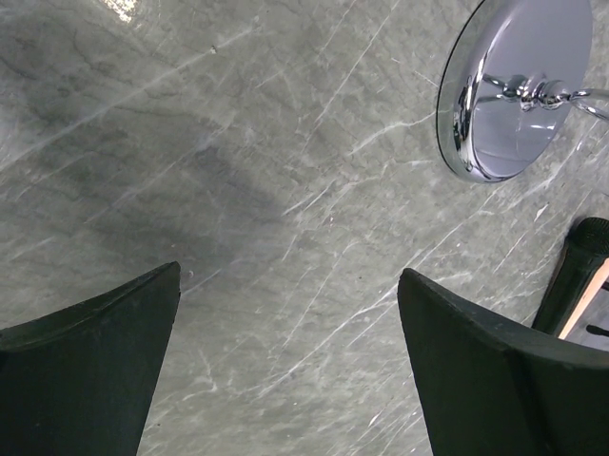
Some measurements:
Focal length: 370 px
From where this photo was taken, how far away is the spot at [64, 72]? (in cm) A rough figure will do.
14

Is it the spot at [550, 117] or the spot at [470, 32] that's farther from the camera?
spot at [550, 117]

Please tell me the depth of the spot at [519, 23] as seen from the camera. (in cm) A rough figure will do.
23

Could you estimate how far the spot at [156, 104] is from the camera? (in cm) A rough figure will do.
17

